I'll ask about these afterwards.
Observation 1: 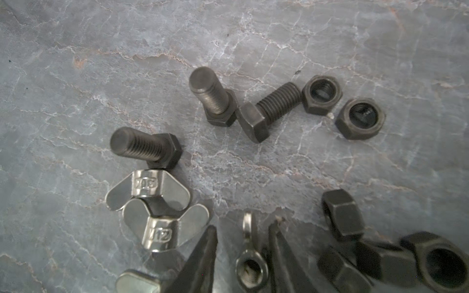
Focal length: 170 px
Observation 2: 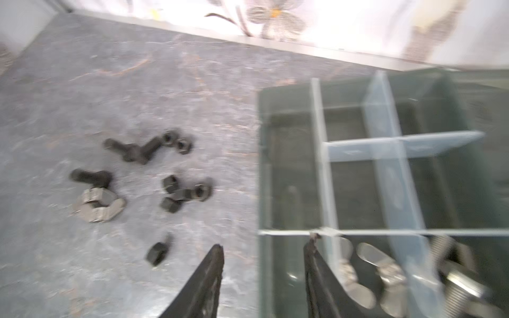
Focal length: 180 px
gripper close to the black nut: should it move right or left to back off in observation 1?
left
